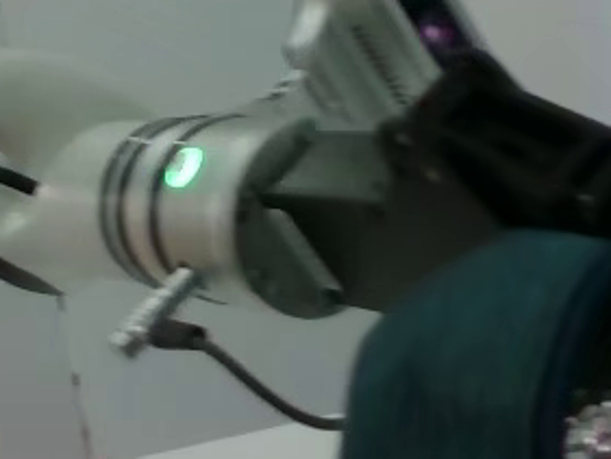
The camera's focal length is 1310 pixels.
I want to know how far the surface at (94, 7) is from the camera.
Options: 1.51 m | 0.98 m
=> 1.51 m
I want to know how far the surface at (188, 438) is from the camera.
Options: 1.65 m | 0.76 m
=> 1.65 m
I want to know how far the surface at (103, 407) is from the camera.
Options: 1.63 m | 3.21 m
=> 1.63 m
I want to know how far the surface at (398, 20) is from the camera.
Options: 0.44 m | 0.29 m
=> 0.44 m
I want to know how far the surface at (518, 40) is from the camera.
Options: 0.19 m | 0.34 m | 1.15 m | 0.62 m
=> 1.15 m
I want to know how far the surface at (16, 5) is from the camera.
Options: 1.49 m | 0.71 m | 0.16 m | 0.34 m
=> 1.49 m
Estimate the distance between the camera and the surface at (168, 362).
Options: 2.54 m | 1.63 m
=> 1.63 m
